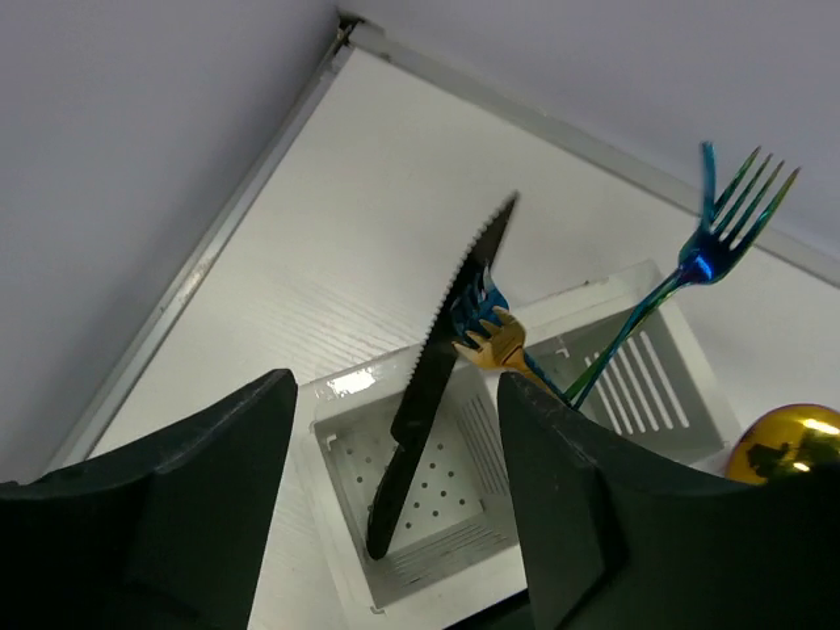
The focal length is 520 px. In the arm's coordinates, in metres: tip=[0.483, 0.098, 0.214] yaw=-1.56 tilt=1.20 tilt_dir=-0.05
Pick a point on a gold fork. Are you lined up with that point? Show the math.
Gold fork: at (500, 351)
Where the gripper would land if lowered vertically: (375, 417)
Offset right in the image: about 0.041 m
Offset up in the image: about 0.019 m
Image right, in the arm's axes = (cos(yaw), sin(yaw)) = (cos(-1.56), sin(-1.56)) = (0.011, -1.000)
Image up, in the arm's axes = (-sin(yaw), cos(yaw)) = (1.000, 0.011)
Move = offset right * image right + offset up * image up = 0.041 * (0.011, -1.000) + 0.019 * (1.000, 0.011) = (0.019, -0.041) m
Goal = tip + move = (0.483, 0.098) + (0.019, -0.041) = (0.502, 0.057) m
Distance to move = sqrt(0.019^2 + (-0.041)^2) = 0.045 m
Lined up (within 0.02 m)? 0.045 >= 0.02, so no
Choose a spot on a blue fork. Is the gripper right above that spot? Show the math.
Blue fork: at (713, 250)
Where the gripper would land if lowered vertically: (375, 417)
Offset right in the image: about 0.134 m
Offset up in the image: about 0.064 m
Image right, in the arm's axes = (cos(yaw), sin(yaw)) = (cos(-1.56), sin(-1.56)) = (0.011, -1.000)
Image up, in the arm's axes = (-sin(yaw), cos(yaw)) = (1.000, 0.011)
Move = offset right * image right + offset up * image up = 0.134 * (0.011, -1.000) + 0.064 * (1.000, 0.011) = (0.065, -0.133) m
Goal = tip + move = (0.483, 0.098) + (0.065, -0.133) = (0.548, -0.035) m
Distance to move = sqrt(0.065^2 + (-0.133)^2) = 0.148 m
Lined up (within 0.02 m)? 0.148 >= 0.02, so no
